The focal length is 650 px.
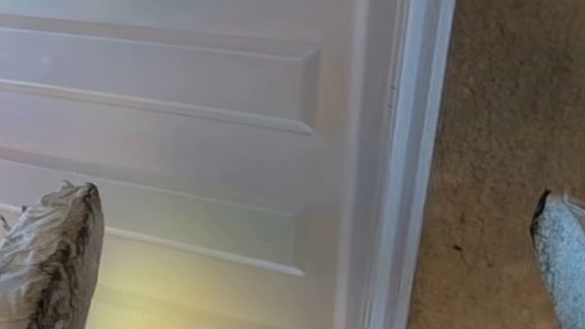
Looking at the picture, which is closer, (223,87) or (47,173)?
(223,87)

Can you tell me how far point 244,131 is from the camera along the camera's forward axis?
205 millimetres

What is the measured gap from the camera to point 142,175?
216 mm

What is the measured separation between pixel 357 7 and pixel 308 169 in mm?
49

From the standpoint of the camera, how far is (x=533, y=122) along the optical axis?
0.209 metres

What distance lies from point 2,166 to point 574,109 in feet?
0.629

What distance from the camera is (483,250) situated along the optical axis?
22.1cm

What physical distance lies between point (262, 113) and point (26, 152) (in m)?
0.087

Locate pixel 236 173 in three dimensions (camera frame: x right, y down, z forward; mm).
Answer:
(-18, 3, 209)

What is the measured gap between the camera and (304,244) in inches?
8.29

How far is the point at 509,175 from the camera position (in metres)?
0.214

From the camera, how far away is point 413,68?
0.203 metres

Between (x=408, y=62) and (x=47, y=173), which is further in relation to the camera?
(x=47, y=173)

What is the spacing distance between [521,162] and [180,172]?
4.33 inches

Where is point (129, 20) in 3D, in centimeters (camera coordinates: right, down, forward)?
(-5.0, -4.3, 20.3)

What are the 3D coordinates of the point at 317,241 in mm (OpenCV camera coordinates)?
(8, 25, 209)

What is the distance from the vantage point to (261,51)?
7.76 inches

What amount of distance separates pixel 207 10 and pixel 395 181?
78 millimetres

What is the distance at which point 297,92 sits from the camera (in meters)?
0.198

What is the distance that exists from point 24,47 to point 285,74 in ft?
0.286
